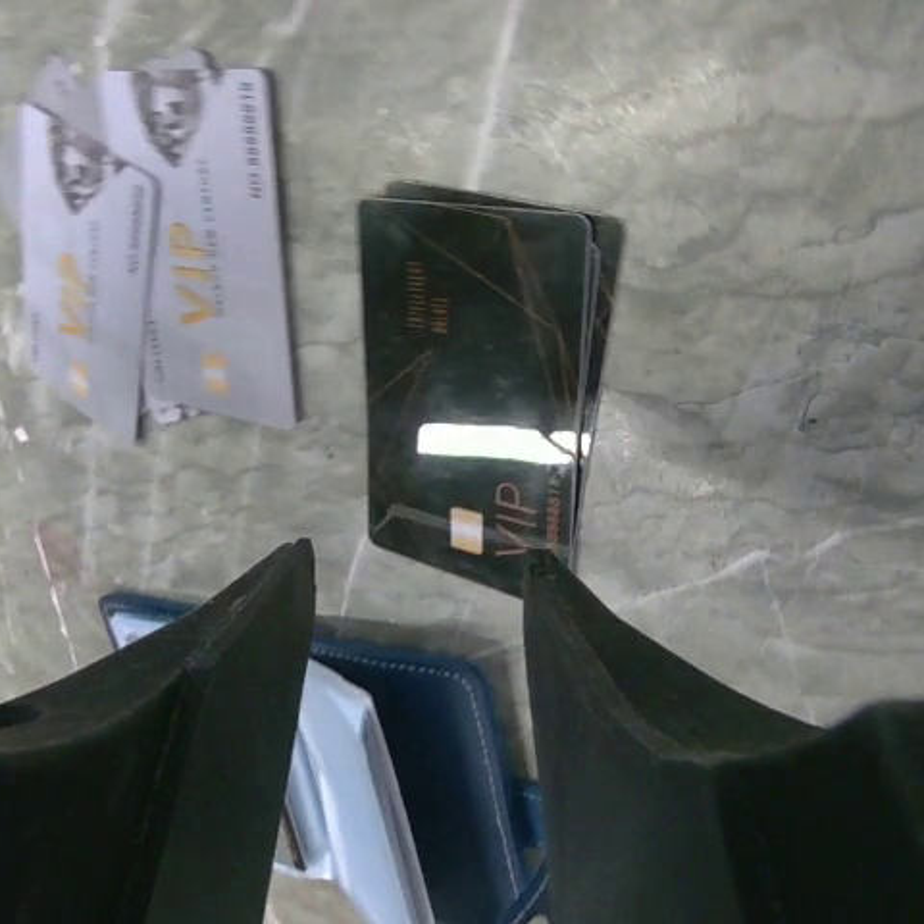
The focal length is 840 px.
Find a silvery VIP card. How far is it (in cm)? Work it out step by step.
Location: (183, 110)
Edge pixels: (181, 57), (209, 410)
Span in the image = √((209 − 181)² + (410 − 57)²) = 354 px
Actual span ≈ 8.8 cm
Distance from the camera = focal length × actual span / span in the image = 840 × 8.8 / 354 = 20.9 cm
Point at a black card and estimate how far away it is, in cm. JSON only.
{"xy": [474, 270], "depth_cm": 17.2}
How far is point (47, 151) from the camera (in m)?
0.227
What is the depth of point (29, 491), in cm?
30.2
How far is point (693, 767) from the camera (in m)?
0.043
